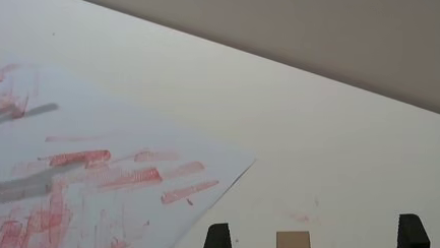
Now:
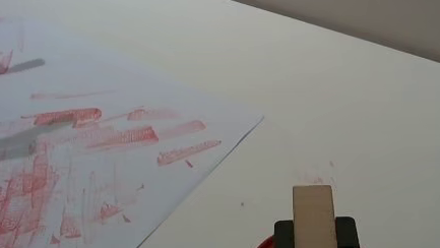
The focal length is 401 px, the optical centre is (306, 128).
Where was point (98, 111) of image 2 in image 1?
[107, 153]
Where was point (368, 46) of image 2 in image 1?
[352, 90]
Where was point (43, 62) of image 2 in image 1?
[56, 106]
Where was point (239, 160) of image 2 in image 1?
[234, 198]
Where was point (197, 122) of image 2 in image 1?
[197, 163]
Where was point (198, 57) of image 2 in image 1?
[197, 101]
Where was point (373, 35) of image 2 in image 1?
[357, 80]
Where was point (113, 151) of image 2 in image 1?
[121, 191]
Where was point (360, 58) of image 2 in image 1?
[344, 102]
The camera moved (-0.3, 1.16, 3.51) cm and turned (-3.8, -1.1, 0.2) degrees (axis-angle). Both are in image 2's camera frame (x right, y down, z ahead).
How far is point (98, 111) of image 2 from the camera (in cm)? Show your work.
In image 1: (107, 153)
Lens distortion: small
Corrected for the turn = (107, 153) rotated by (3.8, 1.1, -0.2) degrees = (117, 127)
Shift in x = 117 - 98 = 19 px
Pixels from centre = 117 - 306 = -189 px
Depth = (focal length · move right - pixels from centre · move ahead) / shift = (401 · (-0.3) - (-189) · 3.51) / 19 = (-120.3 - (-663.39)) / 19 = 543.09 / 19 = 28.6 cm
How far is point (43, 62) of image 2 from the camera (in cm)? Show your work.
In image 1: (56, 106)
Lens distortion: too large to triangulate
Depth by eye ≈ 32.3 cm
